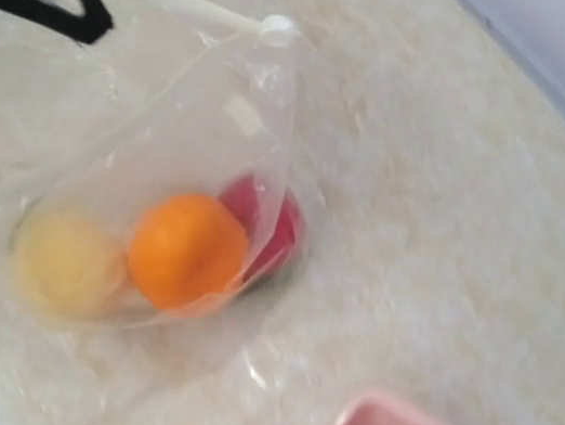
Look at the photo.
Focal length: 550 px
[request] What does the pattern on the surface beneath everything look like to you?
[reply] Mottled, like beige marble or stone
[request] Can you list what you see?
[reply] I see a clear bag holding yellow, orange and red round items on a mottled surface, with part of a pink object at the bottom edge and a black object at the top left.
[request] Estimate the camera's range to pixel x=477, y=410.
[reply] 38 cm
[request] Which is the far one, the zipper seen at x=211, y=10 or pixel x=42, y=208?
[reply] the zipper seen at x=211, y=10
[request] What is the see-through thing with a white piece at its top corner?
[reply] A clear plastic bag
